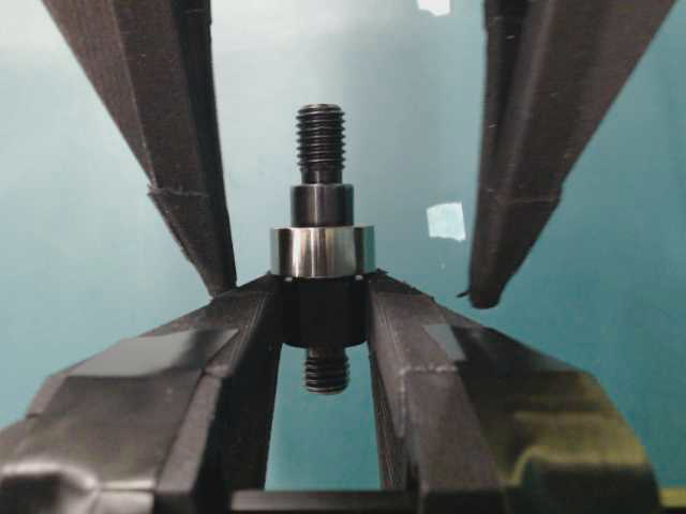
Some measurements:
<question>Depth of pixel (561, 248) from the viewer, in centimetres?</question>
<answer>22</answer>
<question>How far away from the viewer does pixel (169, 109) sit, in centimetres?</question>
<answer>10</answer>
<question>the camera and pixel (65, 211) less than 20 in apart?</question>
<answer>yes</answer>
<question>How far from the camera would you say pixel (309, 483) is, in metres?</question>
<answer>0.21</answer>
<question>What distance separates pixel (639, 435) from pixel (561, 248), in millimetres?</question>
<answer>61</answer>
